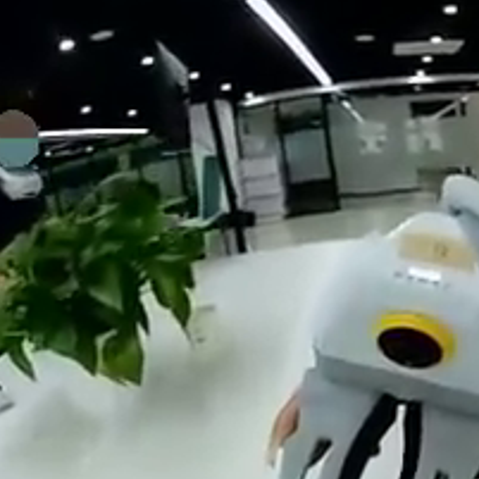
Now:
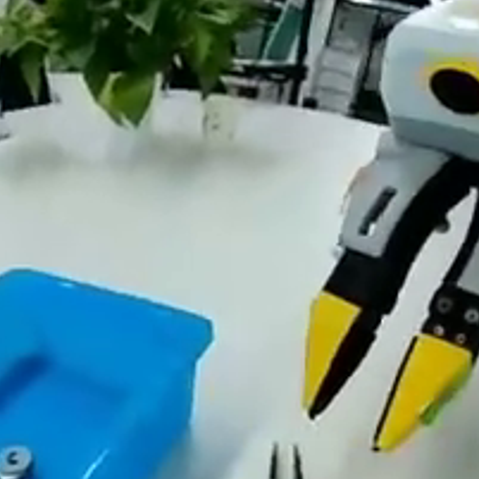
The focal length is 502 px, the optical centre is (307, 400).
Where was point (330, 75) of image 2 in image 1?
[254, 183]
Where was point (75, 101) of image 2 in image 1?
[70, 373]
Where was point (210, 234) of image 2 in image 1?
out of view
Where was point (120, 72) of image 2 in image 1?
[103, 335]
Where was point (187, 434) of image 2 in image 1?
out of view
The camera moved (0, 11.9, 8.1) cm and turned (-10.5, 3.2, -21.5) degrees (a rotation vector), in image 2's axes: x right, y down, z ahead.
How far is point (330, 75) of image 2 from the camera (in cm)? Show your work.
Match in image 1: (254, 183)
Lens distortion: too large to triangulate
Depth ≈ 488.0 cm
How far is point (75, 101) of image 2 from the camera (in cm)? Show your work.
Match in image 1: (70, 373)
Lens distortion: too large to triangulate
Depth ≈ 54.2 cm
